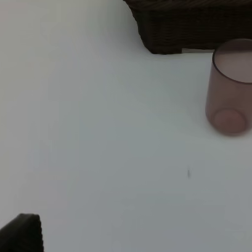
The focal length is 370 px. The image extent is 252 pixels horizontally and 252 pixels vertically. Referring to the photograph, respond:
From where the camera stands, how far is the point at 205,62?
0.532 meters

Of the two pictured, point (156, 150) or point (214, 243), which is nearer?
point (214, 243)

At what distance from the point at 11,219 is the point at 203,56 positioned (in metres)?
0.336

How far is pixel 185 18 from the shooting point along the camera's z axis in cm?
47.4

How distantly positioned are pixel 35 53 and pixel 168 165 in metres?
0.275

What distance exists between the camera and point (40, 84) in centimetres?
52.1

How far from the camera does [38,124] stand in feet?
1.557

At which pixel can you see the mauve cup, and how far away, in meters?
(242, 87), 0.370 meters

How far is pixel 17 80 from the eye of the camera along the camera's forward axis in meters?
0.528

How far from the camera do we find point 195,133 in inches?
17.75

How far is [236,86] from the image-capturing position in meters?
0.371

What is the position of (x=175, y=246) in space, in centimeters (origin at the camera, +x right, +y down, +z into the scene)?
(4.8, 11.7, 36.3)

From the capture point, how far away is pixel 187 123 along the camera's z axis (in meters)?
0.462

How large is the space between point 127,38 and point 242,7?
0.185 metres

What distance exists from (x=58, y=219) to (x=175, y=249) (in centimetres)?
12.2

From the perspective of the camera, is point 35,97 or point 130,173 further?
point 35,97

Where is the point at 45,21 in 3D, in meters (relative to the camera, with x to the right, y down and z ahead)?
(-0.129, -0.168, 0.614)

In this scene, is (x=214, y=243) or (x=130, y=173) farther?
(x=130, y=173)
